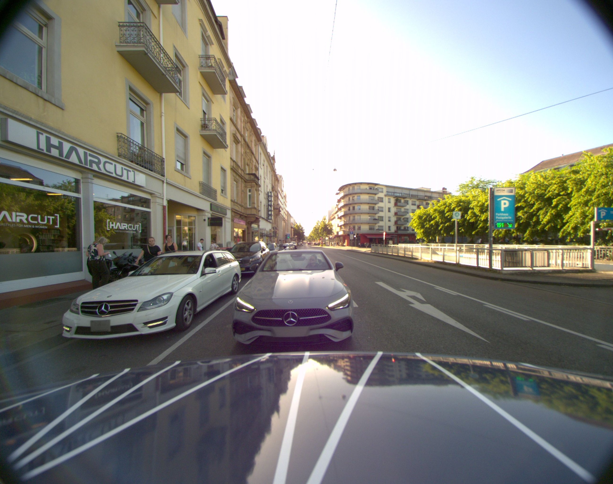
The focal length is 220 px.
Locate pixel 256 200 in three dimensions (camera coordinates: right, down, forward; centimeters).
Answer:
(-604, -519, 2517)

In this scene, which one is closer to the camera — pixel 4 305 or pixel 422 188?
pixel 4 305

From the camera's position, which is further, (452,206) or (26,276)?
(452,206)

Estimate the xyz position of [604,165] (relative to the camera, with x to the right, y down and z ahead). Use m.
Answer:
(18.03, -4.77, 13.06)

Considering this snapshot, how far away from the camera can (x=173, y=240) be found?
43.9 ft

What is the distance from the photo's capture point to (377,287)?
768cm

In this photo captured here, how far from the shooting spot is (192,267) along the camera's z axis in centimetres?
651

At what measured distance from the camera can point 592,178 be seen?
46.2 ft

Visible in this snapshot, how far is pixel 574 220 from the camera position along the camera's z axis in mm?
14712

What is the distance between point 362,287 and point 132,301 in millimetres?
6339

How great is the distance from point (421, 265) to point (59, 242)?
19524 millimetres

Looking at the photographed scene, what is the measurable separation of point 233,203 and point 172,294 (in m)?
17.2

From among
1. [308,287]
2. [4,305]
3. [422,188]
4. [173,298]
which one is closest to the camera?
[308,287]

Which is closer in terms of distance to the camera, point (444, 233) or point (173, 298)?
point (173, 298)

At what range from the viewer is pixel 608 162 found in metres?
13.1

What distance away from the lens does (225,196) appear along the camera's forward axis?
1798cm

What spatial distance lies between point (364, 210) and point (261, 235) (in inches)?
1444

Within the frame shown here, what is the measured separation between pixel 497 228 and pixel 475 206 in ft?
56.5

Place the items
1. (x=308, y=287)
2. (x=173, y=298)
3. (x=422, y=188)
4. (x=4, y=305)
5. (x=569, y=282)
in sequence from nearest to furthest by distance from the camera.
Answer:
(x=308, y=287)
(x=173, y=298)
(x=4, y=305)
(x=569, y=282)
(x=422, y=188)

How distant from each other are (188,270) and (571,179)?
2742 centimetres

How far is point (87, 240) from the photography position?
662 cm

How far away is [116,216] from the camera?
1114 centimetres

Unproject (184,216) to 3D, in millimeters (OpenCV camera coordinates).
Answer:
(-7779, -1777, 13537)
